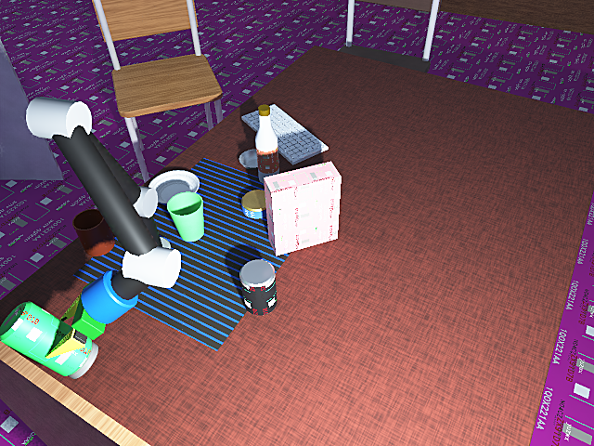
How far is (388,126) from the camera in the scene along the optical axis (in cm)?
157.5

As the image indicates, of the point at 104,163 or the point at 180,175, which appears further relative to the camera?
the point at 180,175

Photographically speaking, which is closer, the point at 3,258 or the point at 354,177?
the point at 354,177

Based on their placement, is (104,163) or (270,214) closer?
(104,163)

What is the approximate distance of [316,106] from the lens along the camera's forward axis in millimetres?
1669

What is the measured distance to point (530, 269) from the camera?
3.766 ft

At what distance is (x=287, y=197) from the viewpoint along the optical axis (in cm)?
107.0

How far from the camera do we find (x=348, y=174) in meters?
1.409

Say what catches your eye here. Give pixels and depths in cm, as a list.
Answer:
- jar (43,337): 82.2 cm
- can (258,287): 99.4 cm

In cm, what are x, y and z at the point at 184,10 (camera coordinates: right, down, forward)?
(-50.6, -95.1, 218.2)

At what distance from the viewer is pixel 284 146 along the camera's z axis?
148.2cm

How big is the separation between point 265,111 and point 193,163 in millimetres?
340

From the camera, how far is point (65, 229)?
216.5 cm

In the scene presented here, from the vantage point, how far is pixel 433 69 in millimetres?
3135

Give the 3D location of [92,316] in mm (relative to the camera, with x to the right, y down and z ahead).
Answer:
(-337, 154, 802)

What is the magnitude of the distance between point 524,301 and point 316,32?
9.638ft

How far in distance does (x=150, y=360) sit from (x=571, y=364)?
1.419 meters

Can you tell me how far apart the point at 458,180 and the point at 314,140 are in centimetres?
44.5
